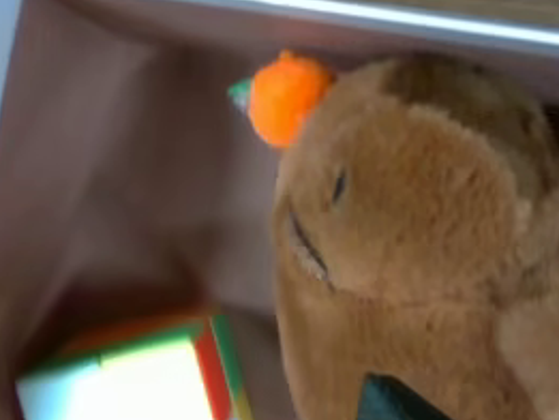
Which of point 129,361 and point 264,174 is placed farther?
point 264,174

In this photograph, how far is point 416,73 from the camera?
0.15 m

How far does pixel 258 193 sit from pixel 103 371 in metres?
0.07

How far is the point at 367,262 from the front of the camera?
0.15m

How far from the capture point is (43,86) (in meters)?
0.15

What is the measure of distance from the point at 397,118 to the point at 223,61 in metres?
0.09

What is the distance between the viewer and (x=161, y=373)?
172 mm

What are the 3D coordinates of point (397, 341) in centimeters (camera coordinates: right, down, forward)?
(2.3, 2.6, 15.0)

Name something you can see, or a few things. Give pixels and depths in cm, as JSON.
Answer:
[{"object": "plush", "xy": [474, 301], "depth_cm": 14.6}]

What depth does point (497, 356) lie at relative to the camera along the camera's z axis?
0.15 m

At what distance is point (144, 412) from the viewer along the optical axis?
17.4 centimetres

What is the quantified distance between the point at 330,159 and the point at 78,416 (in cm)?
9.2

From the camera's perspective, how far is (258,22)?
145 millimetres

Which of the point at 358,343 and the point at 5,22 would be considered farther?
the point at 358,343

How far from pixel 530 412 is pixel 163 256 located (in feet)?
0.37

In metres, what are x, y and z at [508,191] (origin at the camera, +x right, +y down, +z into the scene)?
(0.043, -0.004, 0.143)

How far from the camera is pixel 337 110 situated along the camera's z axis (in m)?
0.15

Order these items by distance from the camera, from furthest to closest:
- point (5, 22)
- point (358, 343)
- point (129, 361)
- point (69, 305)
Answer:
point (69, 305) > point (129, 361) > point (358, 343) > point (5, 22)
